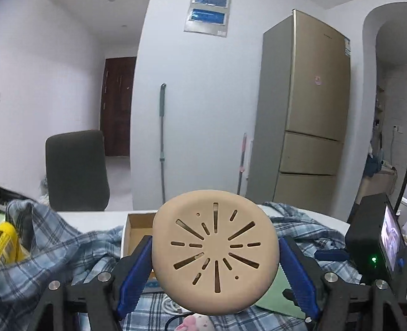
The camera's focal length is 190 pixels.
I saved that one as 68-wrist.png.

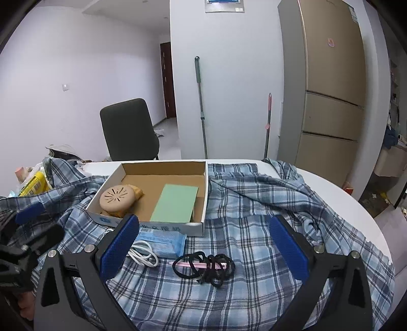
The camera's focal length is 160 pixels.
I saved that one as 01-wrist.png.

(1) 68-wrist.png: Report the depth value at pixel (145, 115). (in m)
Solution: 1.350m
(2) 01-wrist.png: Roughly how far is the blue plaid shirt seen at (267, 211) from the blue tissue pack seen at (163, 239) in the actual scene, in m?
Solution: 0.205m
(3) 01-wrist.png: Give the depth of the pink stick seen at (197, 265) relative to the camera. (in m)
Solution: 0.203m
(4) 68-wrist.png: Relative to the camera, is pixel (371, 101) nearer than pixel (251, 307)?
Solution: No
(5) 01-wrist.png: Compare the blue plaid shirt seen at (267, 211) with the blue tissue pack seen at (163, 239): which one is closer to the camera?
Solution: The blue tissue pack
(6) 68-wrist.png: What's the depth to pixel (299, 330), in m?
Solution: 0.172m
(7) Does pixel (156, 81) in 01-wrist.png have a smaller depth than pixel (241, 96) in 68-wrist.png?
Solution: No
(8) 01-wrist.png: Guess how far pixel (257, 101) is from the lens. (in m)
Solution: 1.189m
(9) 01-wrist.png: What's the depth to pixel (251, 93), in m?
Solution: 1.166m
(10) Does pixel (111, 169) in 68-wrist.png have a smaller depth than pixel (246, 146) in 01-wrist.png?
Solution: No
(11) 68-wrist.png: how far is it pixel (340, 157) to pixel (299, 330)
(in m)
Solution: 1.318m
